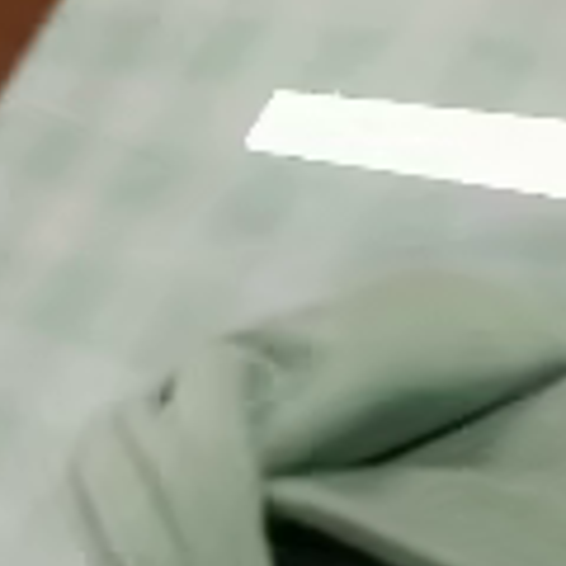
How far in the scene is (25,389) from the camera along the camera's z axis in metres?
0.532

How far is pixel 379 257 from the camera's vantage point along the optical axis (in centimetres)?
46.5

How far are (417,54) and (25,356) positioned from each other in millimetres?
238

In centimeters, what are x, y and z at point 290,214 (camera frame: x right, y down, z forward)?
(0.3, -3.1, 50.1)

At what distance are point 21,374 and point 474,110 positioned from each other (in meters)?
0.250

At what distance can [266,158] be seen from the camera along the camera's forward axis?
52.8 cm

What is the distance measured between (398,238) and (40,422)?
19.3 centimetres

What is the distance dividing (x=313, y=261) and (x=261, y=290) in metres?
0.026

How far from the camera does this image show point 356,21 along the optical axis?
1.801ft

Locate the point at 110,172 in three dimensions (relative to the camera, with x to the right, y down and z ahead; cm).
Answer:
(-9.2, -6.0, 58.1)

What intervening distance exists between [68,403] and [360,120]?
19.1 cm

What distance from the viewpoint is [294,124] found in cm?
53.0

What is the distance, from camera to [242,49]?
581 millimetres

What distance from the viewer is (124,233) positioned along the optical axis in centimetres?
55.0

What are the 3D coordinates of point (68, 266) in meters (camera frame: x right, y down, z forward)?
(-0.112, -0.009, 0.560)

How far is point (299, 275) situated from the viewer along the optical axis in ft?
1.573

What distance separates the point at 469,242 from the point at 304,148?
0.108 metres

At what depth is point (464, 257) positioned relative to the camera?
1.462 ft
